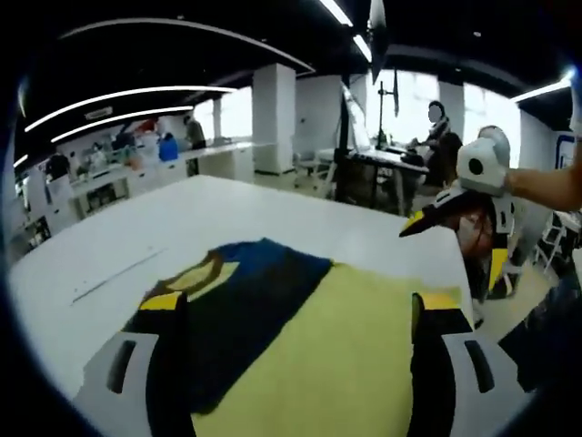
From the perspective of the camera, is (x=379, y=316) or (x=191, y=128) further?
(x=191, y=128)

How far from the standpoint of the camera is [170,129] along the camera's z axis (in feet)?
14.131

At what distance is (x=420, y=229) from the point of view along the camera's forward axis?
24.5 cm

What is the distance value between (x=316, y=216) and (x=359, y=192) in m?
1.689

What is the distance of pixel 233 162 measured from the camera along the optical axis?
8.712 feet

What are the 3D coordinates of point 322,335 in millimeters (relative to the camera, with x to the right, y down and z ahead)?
(29, 148, 203)

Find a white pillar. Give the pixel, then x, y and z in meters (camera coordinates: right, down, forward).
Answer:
(274, 116), at (-0.503, -1.976, 3.510)

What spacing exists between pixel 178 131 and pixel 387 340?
20.637 ft

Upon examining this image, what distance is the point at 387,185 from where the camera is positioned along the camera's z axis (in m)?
2.099

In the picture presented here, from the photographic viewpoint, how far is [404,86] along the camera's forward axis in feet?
9.555

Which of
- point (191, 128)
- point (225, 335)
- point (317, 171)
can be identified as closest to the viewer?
point (225, 335)

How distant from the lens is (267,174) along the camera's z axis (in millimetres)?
4064

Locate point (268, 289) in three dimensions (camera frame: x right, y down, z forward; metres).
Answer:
(-0.044, 0.107, 0.259)

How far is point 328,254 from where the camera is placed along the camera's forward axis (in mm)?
350

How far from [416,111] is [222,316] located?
4.390 meters

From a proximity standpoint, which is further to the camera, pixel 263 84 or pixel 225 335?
pixel 263 84

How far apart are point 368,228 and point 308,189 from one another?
2.776 meters

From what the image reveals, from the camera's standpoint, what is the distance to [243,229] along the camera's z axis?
1.403 feet

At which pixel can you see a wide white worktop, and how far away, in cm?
(273, 214), 50.8 cm
